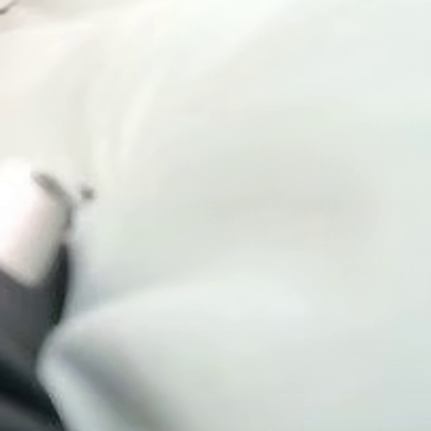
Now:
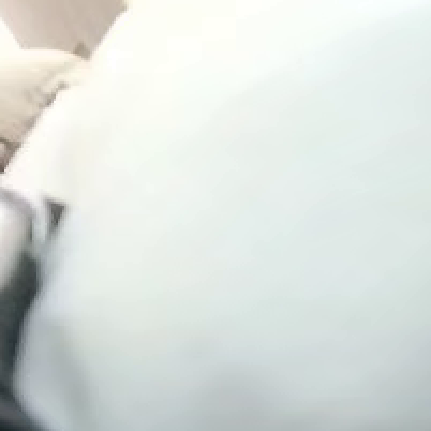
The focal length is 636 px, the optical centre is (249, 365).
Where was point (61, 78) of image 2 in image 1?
out of view
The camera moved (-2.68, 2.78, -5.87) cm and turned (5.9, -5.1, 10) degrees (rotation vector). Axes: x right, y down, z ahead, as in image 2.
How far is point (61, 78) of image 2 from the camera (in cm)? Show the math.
In image 1: out of view, so can't triangulate
Estimated depth ≈ 147.7 cm
